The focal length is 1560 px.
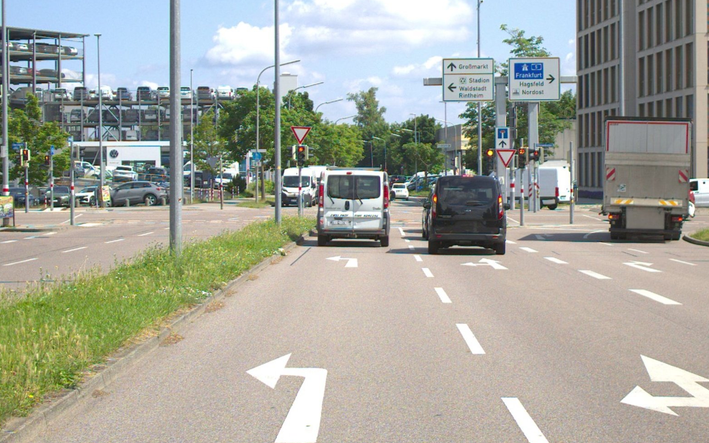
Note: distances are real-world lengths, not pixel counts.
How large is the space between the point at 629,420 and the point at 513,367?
3.02 metres

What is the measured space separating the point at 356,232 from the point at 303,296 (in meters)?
19.3

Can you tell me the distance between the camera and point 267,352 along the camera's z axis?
14400 millimetres

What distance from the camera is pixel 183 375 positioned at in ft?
41.7

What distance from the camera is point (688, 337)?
1591 cm

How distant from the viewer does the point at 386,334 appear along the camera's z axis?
16.2 meters

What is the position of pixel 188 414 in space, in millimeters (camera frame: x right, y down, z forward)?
(-1118, 1293, 10572)

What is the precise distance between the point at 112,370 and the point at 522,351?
4312mm

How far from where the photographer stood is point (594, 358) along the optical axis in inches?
552

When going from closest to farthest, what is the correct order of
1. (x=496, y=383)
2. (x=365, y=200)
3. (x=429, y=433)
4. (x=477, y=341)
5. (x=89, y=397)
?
(x=429, y=433) → (x=89, y=397) → (x=496, y=383) → (x=477, y=341) → (x=365, y=200)

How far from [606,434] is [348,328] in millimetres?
7045

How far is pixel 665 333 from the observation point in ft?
53.8

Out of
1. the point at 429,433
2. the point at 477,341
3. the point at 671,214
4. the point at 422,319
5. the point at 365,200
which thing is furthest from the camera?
the point at 671,214

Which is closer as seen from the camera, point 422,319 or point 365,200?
point 422,319

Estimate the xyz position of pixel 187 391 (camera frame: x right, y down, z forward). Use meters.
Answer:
(-1.25, 1.27, 11.74)

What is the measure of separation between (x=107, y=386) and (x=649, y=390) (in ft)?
13.3

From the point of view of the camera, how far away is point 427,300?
2051 cm

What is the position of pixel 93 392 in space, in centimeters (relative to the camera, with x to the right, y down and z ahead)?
(-182, 118, 1087)

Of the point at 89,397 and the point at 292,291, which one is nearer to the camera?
the point at 89,397

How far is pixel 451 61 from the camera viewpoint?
63.0 metres

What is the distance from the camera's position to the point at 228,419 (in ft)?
33.8

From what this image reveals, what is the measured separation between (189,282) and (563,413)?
9.55 m

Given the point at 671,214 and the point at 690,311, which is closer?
the point at 690,311
